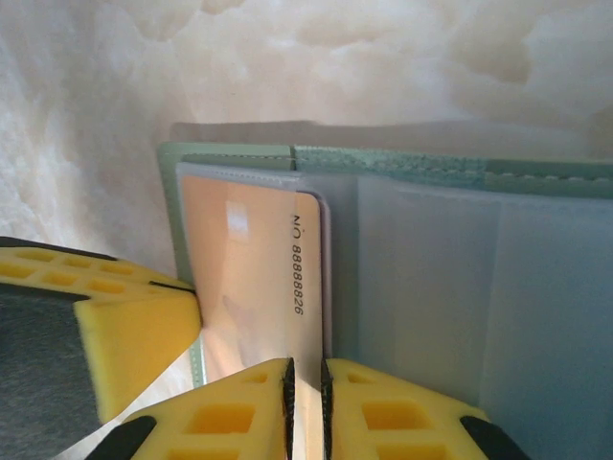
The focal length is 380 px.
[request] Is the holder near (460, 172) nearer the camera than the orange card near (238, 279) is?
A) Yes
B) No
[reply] A)
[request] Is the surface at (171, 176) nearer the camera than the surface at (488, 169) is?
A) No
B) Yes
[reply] A)
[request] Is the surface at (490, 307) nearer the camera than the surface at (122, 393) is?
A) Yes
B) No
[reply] A)
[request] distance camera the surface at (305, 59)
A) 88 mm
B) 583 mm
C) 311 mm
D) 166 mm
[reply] A)
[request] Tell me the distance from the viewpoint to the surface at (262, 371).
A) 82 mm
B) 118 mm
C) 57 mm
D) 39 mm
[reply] A)
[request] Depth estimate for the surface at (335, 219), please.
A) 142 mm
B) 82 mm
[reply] B)
